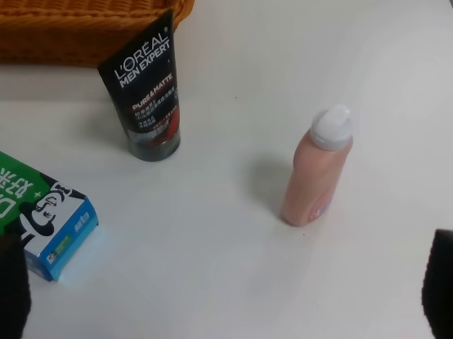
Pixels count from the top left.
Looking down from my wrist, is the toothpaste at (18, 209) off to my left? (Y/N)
Y
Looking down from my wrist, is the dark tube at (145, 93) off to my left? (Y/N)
Y
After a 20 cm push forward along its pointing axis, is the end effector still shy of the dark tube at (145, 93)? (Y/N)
Y
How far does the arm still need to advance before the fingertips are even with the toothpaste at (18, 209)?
22 cm
